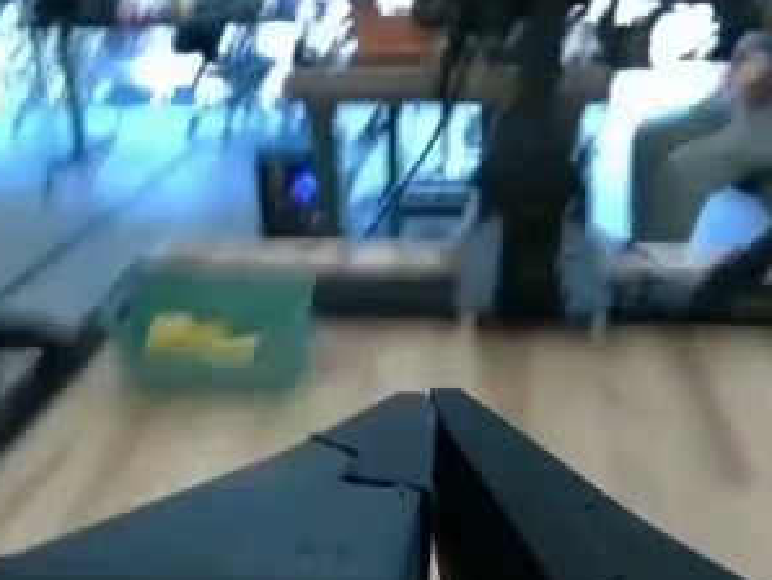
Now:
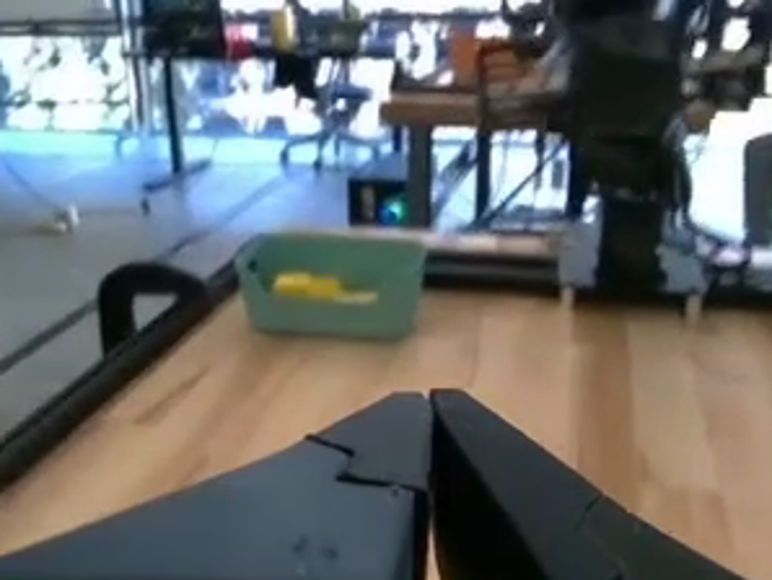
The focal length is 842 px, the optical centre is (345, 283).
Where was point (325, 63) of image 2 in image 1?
[228, 28]
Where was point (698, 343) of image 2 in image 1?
[602, 366]
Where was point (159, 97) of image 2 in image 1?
[59, 66]
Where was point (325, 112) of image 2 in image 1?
[232, 77]
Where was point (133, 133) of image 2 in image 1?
[36, 104]
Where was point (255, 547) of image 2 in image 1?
on the gripper
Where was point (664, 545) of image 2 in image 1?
on the gripper
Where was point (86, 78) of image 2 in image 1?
out of view
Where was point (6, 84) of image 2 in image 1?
out of view
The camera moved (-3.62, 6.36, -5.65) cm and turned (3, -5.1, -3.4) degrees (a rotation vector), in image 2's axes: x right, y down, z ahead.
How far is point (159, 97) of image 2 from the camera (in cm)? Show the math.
In image 1: (59, 66)
Lens distortion: small
Without the rotation = (59, 66) rotated by (-3, 5.1, 3.4) degrees = (155, 103)
Shift in y = 103 − 97 = 6 px, too small to triangulate
Depth ≈ 488.3 cm
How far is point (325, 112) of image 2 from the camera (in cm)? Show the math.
In image 1: (232, 77)
Lens distortion: small
Without the rotation = (232, 77) rotated by (-3, 5.1, 3.4) degrees = (319, 120)
Shift in y = 120 − 112 = 8 px, too small to triangulate
Depth ≈ 455.4 cm
